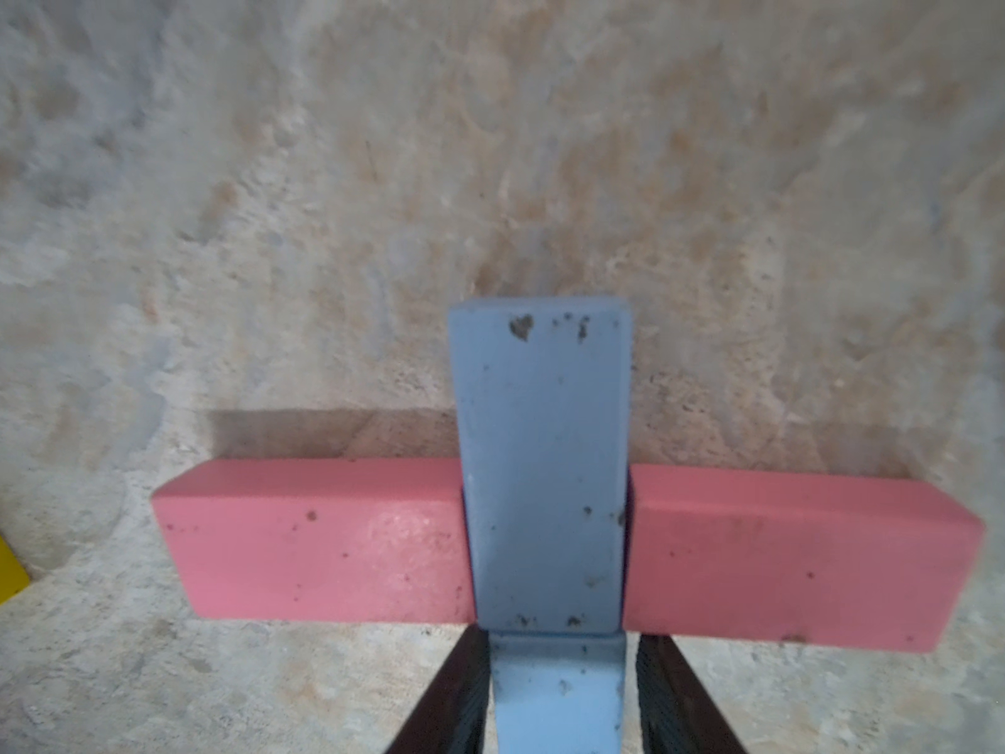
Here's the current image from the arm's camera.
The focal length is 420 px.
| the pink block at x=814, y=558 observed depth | 8cm |
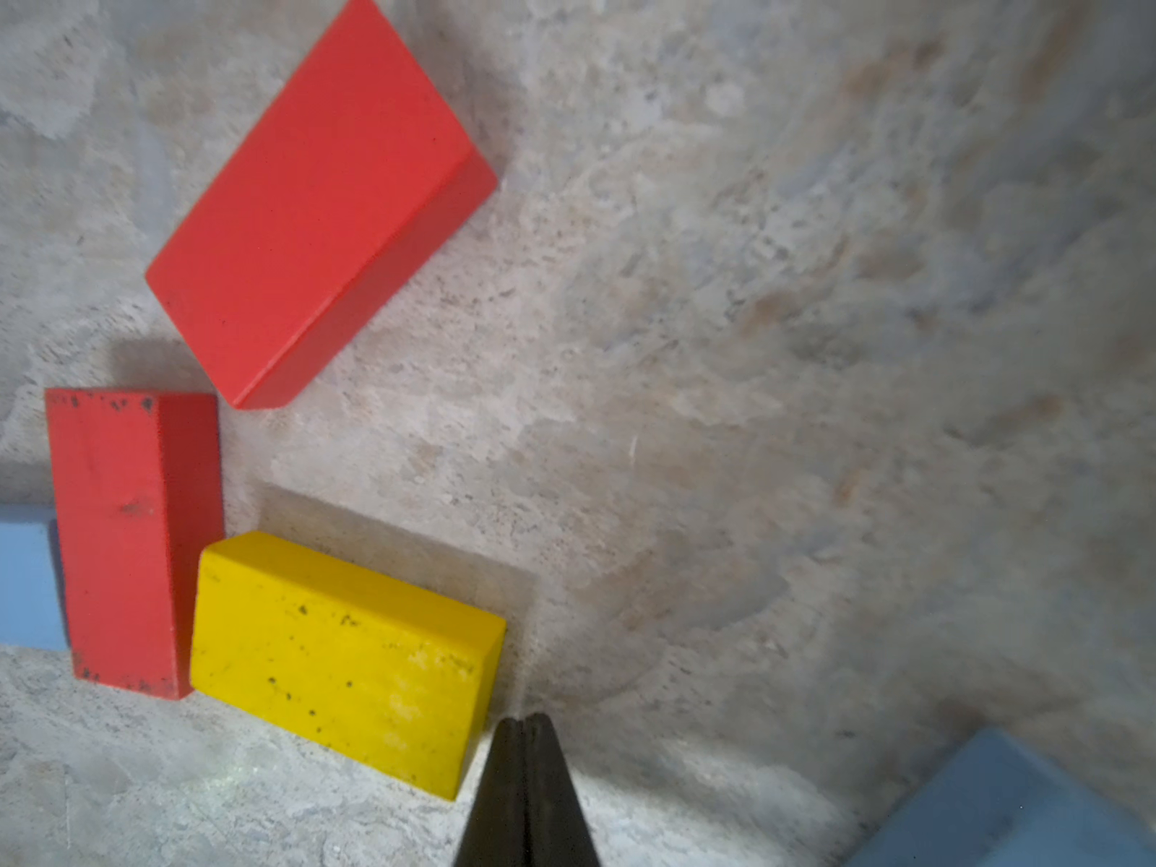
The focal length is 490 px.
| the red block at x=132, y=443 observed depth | 10cm |
